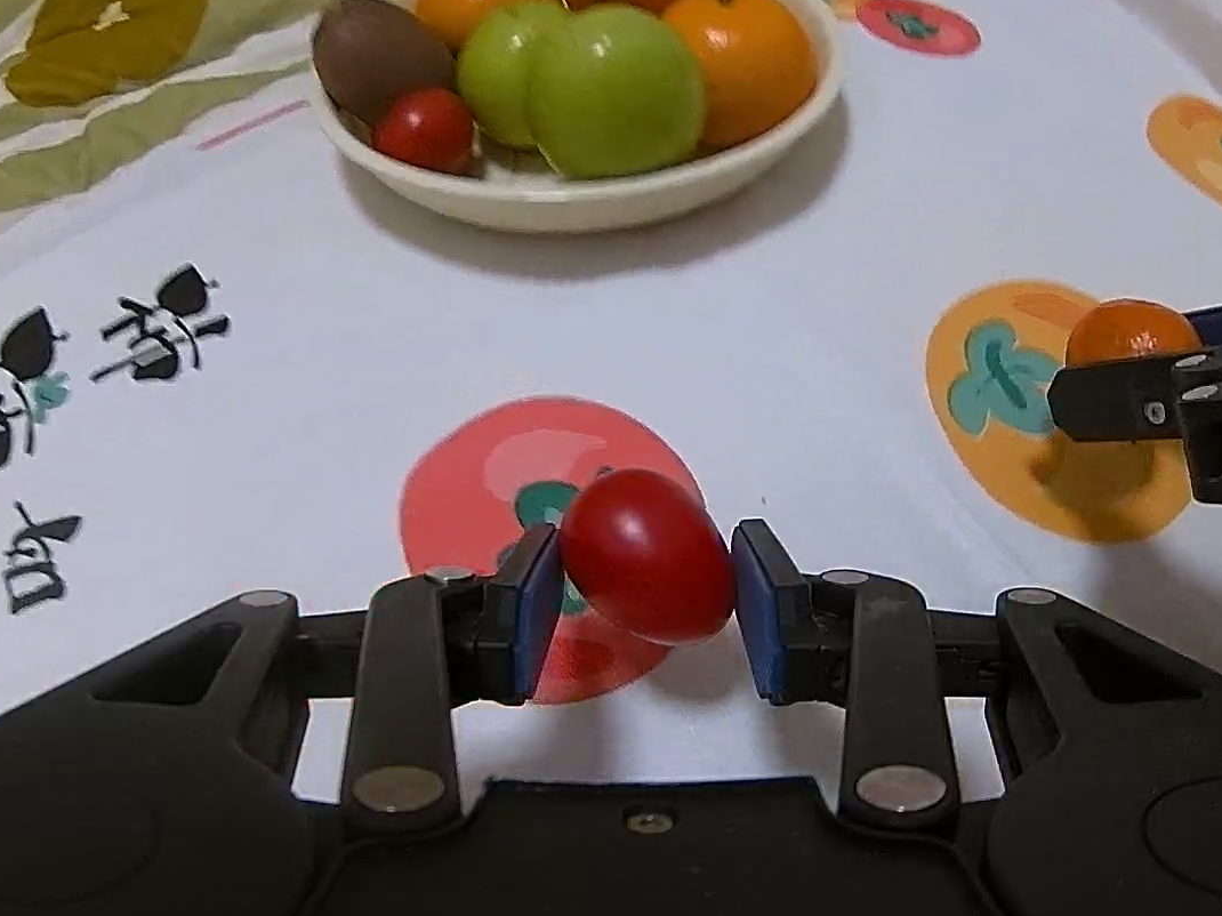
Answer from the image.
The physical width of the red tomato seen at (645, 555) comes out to 34 mm.
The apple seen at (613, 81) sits 229 mm from the camera.
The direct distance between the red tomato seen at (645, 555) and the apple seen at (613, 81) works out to 143 mm.
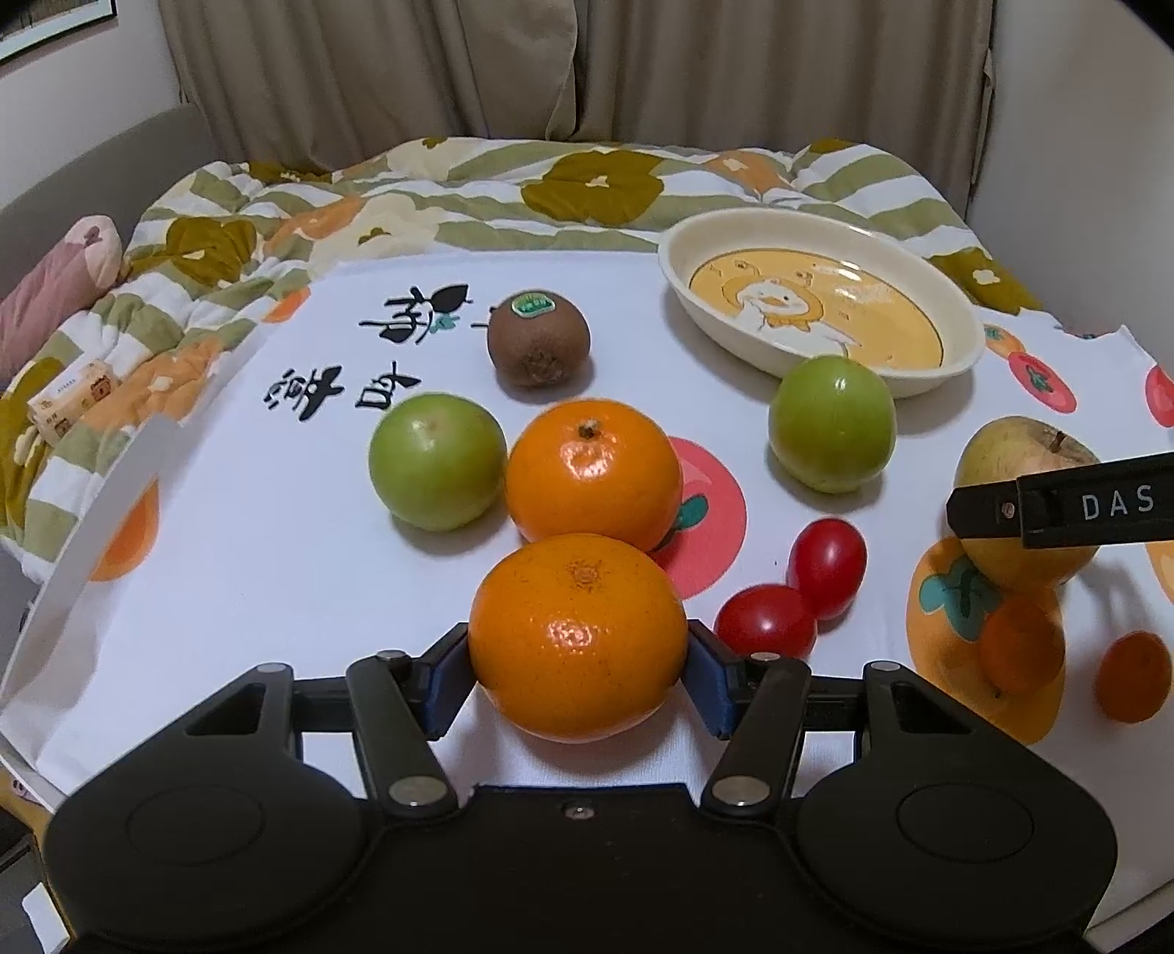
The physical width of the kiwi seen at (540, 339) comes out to 48 mm.
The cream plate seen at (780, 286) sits 314 mm from the camera.
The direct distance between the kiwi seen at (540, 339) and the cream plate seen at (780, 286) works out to 178 mm.
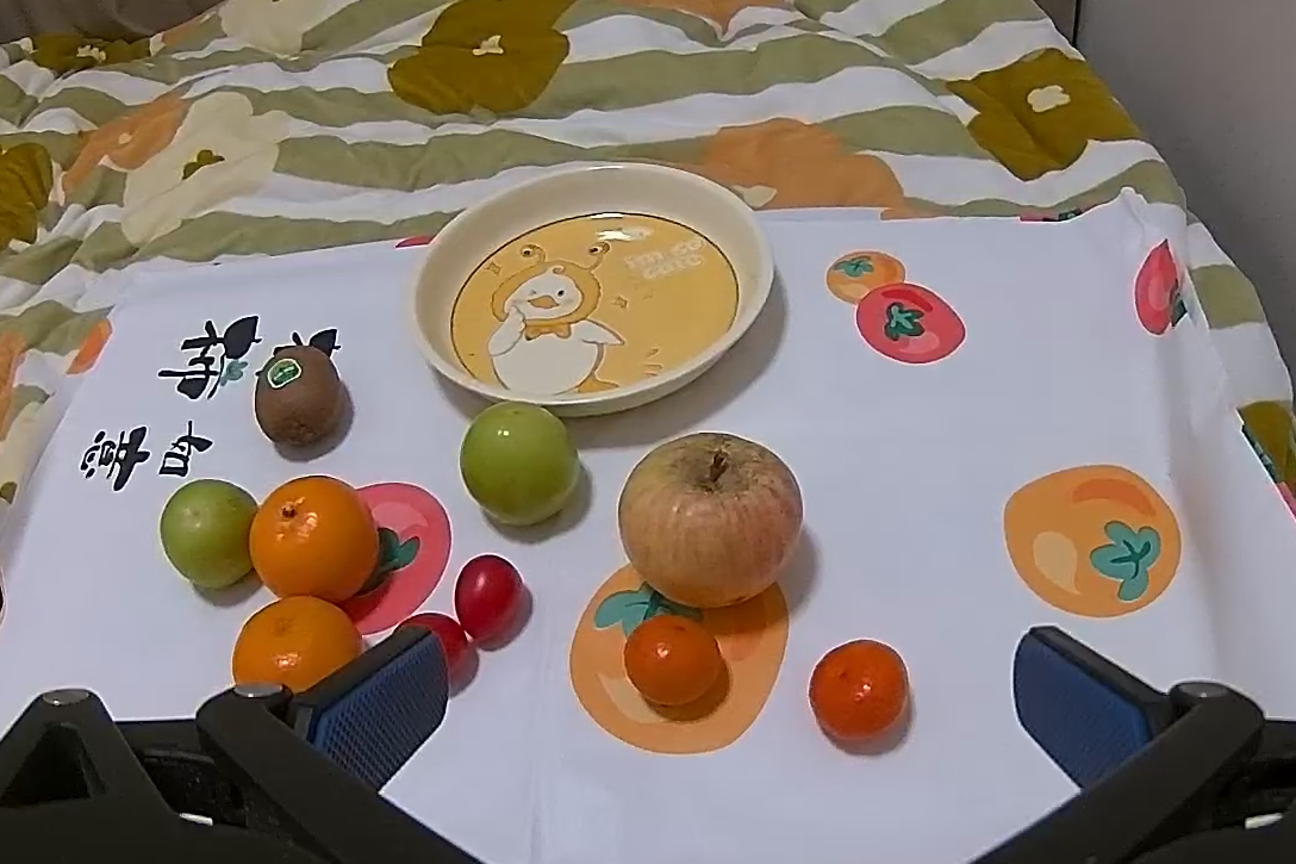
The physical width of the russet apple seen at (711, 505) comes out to 72 mm.
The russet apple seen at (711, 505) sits 336 mm from the camera.
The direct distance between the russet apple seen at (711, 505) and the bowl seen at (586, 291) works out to 211 mm.
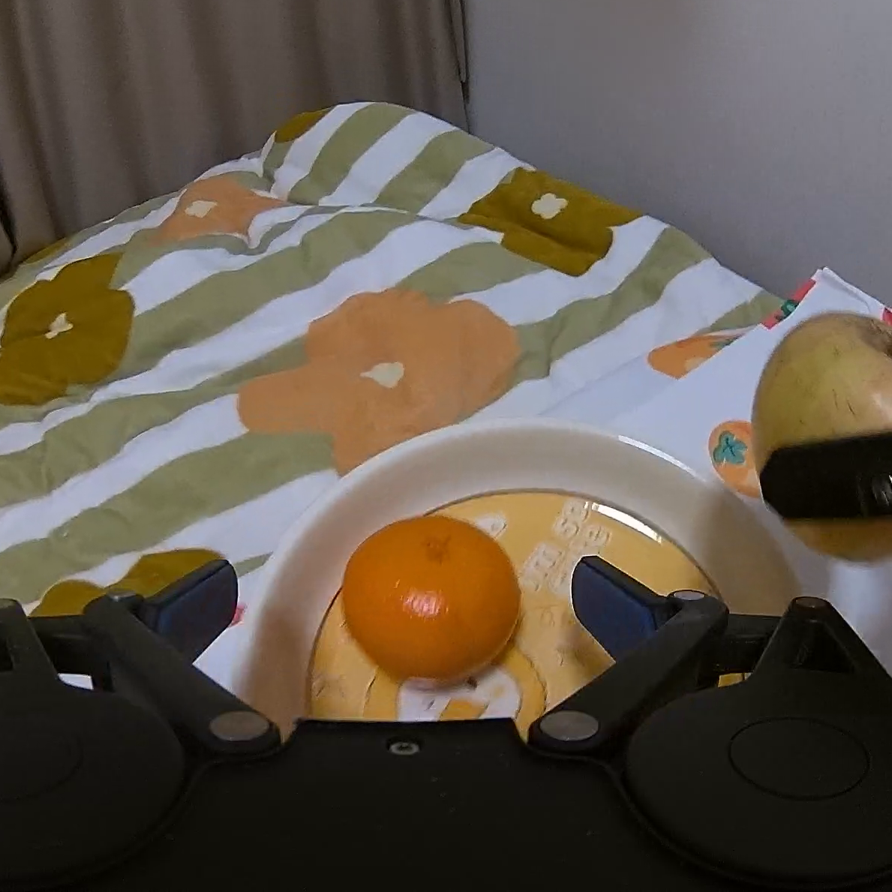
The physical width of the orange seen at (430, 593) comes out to 58 mm.
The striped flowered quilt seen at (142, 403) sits 570 mm from the camera.
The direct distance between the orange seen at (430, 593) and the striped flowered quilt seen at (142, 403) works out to 507 mm.
